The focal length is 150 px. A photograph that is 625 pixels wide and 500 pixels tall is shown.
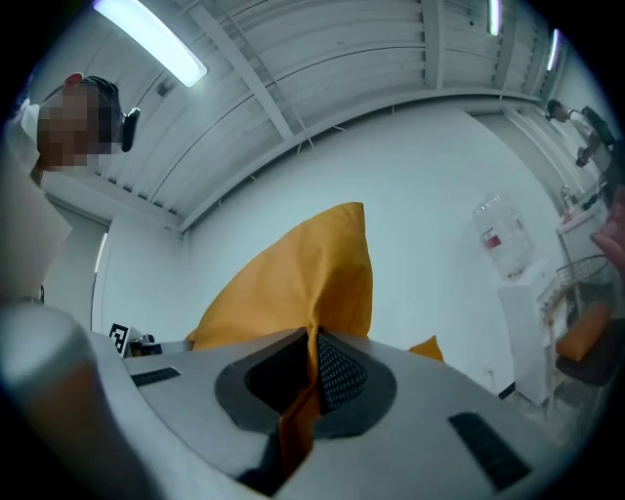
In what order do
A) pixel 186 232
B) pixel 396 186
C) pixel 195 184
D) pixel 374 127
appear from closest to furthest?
pixel 396 186
pixel 374 127
pixel 195 184
pixel 186 232

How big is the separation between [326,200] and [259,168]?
104.7 centimetres

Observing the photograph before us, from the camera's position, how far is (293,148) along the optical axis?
58.13 inches

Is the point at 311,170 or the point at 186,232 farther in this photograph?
the point at 186,232

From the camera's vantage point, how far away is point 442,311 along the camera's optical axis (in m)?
0.643

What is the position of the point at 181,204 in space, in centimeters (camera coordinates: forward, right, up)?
(154.9, -181.7, 66.8)

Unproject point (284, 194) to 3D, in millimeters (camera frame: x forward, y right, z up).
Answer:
(1309, -273, 549)

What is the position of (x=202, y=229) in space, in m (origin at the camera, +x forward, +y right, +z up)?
(1.723, -1.528, 0.334)

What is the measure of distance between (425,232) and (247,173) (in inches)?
68.36

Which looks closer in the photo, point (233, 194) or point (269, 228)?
point (269, 228)

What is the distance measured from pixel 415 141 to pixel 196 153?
7.150ft

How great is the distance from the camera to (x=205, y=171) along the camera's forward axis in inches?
52.85

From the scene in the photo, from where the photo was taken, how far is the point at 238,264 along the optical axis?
1.269 m

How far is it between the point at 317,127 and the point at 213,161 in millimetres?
1185

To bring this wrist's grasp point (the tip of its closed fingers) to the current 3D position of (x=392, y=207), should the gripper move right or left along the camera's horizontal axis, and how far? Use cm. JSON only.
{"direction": "right", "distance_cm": 54.7}

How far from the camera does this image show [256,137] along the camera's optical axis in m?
1.247

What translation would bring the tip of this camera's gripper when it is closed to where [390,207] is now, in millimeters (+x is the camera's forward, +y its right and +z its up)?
(818, 535, 370)

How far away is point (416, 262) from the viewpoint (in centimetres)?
77.6

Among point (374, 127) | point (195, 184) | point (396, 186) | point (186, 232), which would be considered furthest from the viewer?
point (186, 232)

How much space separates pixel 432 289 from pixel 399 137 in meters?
1.366

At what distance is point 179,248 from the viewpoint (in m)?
1.639

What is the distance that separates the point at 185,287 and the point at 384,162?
2581 mm

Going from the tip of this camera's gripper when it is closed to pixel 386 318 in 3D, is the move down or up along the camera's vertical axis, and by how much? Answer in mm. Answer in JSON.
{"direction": "down", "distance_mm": 324}

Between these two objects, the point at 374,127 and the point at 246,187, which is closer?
the point at 374,127

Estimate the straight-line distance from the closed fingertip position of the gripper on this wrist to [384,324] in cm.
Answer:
83.9

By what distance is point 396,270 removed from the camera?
2.650 ft

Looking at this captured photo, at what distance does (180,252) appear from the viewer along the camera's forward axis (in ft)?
5.362
